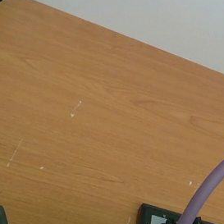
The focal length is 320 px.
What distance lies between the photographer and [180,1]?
0.633 meters

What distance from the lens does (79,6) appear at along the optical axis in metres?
0.691

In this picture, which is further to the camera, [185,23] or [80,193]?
[185,23]

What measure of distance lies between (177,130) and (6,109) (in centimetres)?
27.0

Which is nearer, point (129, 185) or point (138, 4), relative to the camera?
point (129, 185)

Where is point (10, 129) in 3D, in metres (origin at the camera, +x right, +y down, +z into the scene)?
(-0.135, 0.023, 0.450)

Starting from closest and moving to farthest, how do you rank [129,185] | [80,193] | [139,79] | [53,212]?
[53,212], [80,193], [129,185], [139,79]

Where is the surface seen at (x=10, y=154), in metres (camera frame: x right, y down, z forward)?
(-0.127, 0.054, 0.423)

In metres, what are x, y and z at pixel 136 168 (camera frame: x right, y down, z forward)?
(0.036, 0.081, 0.459)

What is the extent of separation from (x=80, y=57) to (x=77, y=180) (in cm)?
26.7

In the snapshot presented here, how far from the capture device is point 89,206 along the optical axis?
40.0 centimetres

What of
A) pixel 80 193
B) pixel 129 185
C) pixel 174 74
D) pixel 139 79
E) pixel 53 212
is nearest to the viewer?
pixel 53 212

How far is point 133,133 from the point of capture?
1.662 feet

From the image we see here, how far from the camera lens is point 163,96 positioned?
1.950 ft

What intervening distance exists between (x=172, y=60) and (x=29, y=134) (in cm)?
37.4

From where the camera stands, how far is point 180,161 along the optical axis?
491 millimetres

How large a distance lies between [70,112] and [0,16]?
261 millimetres

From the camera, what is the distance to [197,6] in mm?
631

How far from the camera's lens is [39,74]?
54.3cm

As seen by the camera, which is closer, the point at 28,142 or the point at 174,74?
the point at 28,142

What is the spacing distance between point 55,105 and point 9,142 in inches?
3.82

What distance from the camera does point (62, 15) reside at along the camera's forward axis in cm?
69.4

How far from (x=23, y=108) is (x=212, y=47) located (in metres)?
0.423
